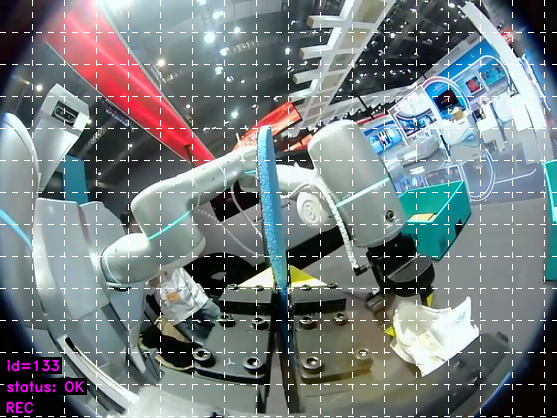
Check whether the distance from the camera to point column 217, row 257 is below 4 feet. No.
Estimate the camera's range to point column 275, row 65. Approximately 16.4 feet.
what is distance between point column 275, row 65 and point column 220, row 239 Approximately 18.6 feet.
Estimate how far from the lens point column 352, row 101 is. Approximately 22.9 feet.
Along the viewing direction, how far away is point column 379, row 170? Approximately 0.8 feet.
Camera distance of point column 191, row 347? Approximately 4.0 feet.
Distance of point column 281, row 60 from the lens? Approximately 16.0 feet.
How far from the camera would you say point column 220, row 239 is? Approximately 8.5 feet.
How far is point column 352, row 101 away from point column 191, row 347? Approximately 30.1 feet.
